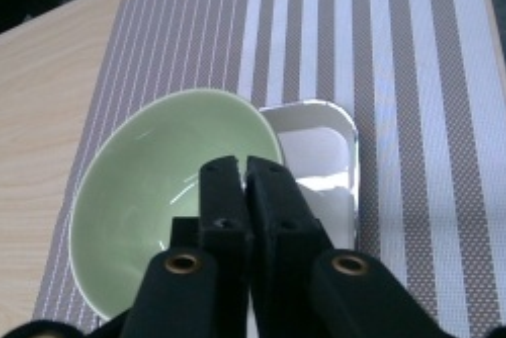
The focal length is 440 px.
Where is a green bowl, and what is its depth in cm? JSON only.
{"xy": [201, 124], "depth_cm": 23.9}
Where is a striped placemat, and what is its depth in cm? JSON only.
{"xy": [336, 15], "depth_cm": 29.1}
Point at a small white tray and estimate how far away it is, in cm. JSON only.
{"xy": [310, 124], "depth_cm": 25.7}
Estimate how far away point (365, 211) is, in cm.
22.4
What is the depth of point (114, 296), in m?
0.21
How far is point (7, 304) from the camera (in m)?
0.34
